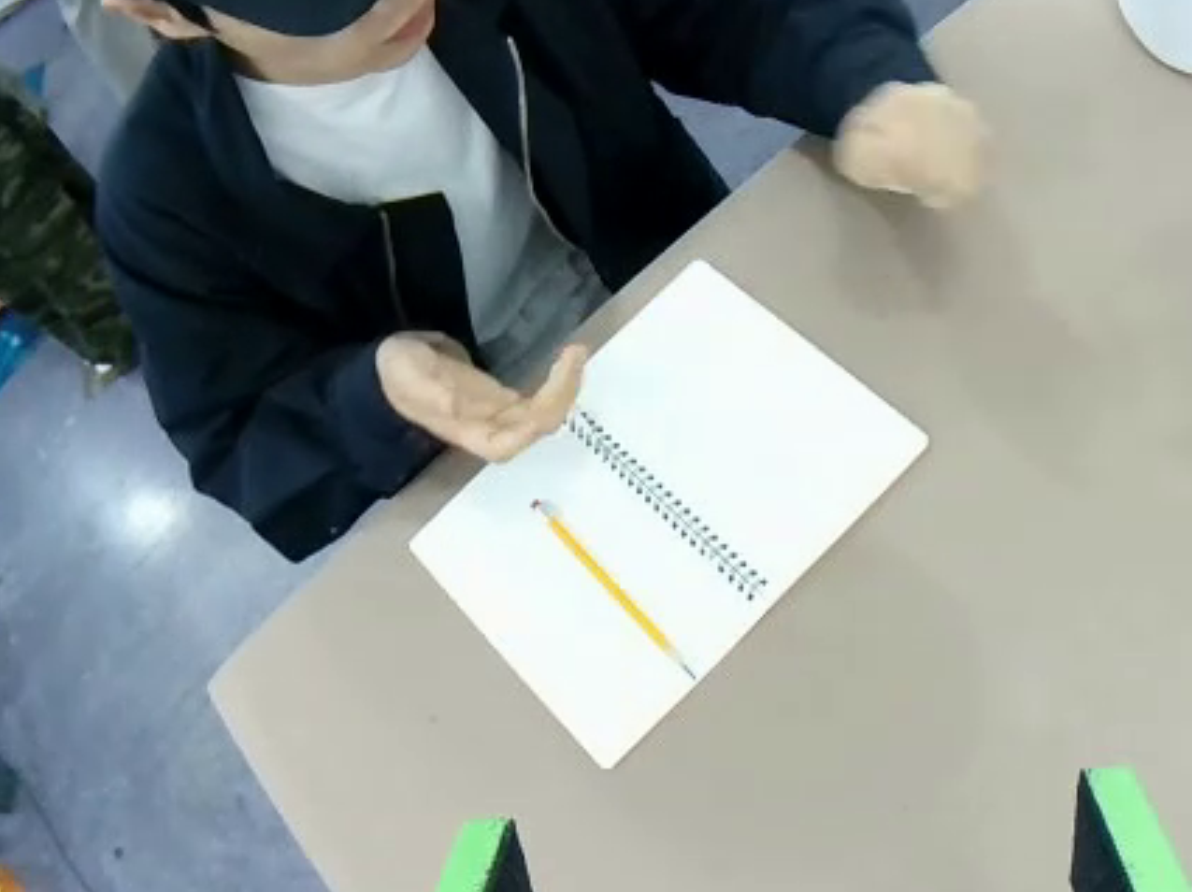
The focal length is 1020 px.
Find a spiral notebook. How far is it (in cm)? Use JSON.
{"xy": [612, 556], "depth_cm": 63.0}
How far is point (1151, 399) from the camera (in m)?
0.591
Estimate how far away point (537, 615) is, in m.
0.628
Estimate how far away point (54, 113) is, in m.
2.357
